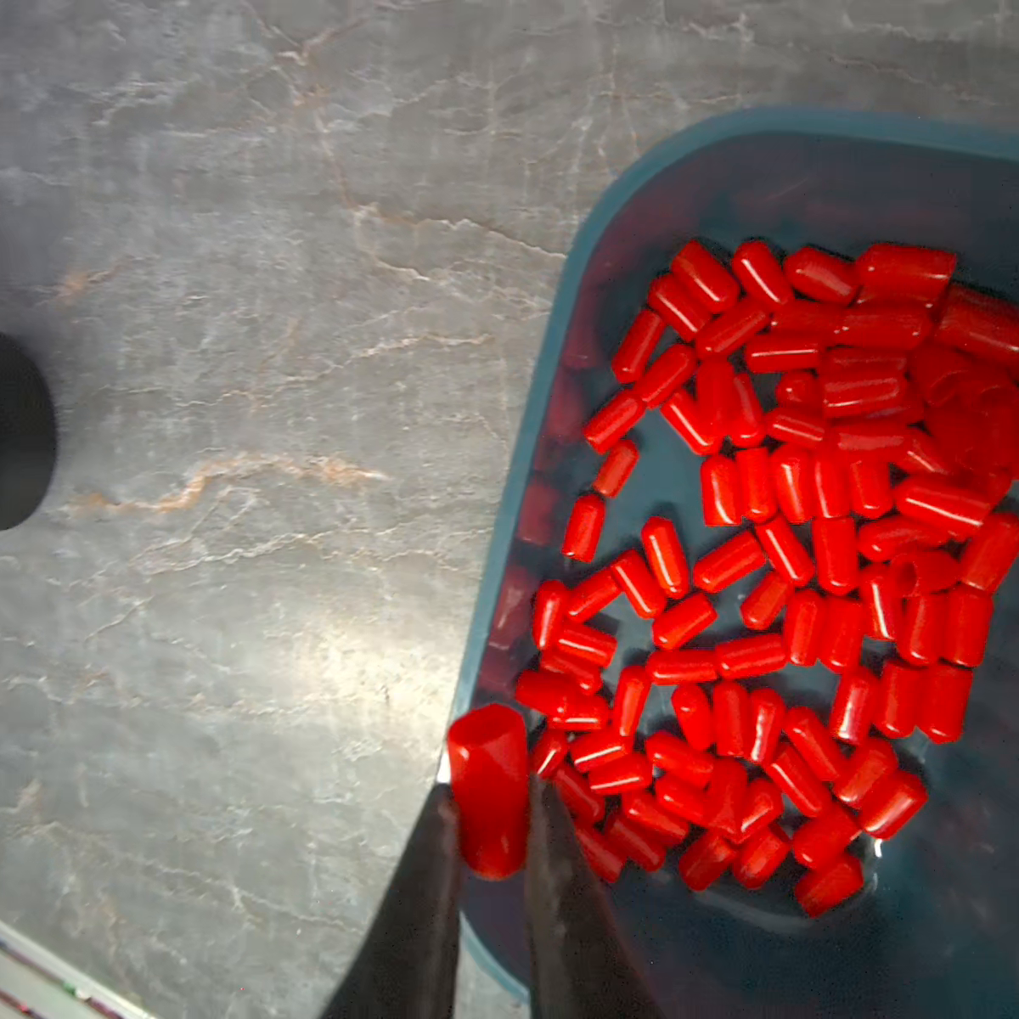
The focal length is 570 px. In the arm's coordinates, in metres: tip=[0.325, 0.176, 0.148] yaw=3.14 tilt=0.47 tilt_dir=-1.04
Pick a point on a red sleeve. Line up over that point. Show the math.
Red sleeve: pixel (486, 759)
Where the gripper would land: (489, 822)
Offset right in the image ≈ 0.001 m
Offset up in the image ≈ 0.014 m
Image right, in the arm's axes = (cos(yaw), sin(yaw)) = (cos(3.14), sin(3.14)) = (-1.000, 0.002)
Image up, in the arm's axes = (-sin(yaw), cos(yaw)) = (-0.002, -1.000)
Move = offset right * image right + offset up * image up = 0.001 * (-1.000, 0.002) + 0.014 * (-0.002, -1.000) = (-0.001, -0.014) m
Goal = tip + move = (0.325, 0.176) + (-0.001, -0.014) = (0.324, 0.162) m
Length of the move = sqrt((-0.001)^2 + (-0.014)^2) = 0.014 m
Already lined up (within 0.02 m)? 0.014 < 0.02, so yes
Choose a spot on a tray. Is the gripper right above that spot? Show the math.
Tray: pixel (518, 547)
Where the gripper would land: (489, 822)
Offset right in the image ≈ -0.011 m (as if seen from straight overhead; perspective puts the point's pixel right of the landing spot)
Offset up in the image ≈ 0.032 m
Image right, in the arm's axes = (cos(yaw), sin(yaw)) = (cos(3.14), sin(3.14)) = (-1.000, 0.002)
Image up, in the arm's axes = (-sin(yaw), cos(yaw)) = (-0.002, -1.000)
Move = offset right * image right + offset up * image up = -0.011 * (-1.000, 0.002) + 0.032 * (-0.002, -1.000) = (0.011, -0.032) m
Goal = tip + move = (0.325, 0.176) + (0.011, -0.032) = (0.336, 0.144) m
Length of the move = sqrt(0.011^2 + (-0.032)^2) = 0.034 m
Lined up (within 0.02 m)? 0.034 >= 0.02, so no
